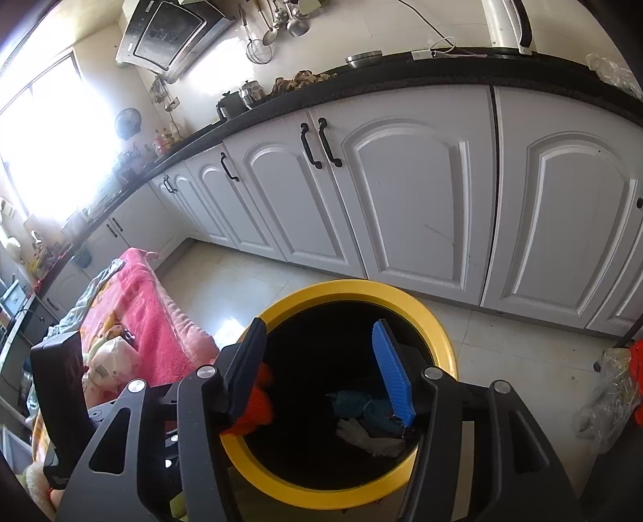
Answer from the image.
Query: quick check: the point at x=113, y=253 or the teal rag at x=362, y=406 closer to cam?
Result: The teal rag at x=362, y=406.
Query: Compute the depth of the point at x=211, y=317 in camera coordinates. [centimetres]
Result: 117.7 centimetres.
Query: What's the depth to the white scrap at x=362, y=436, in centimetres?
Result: 34.6 centimetres.
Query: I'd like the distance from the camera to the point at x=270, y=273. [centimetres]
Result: 124.5 centimetres.
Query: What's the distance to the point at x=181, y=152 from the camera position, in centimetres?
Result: 89.9 centimetres.
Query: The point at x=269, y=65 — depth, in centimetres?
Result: 94.2 centimetres.
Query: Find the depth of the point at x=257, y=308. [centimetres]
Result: 110.7 centimetres.
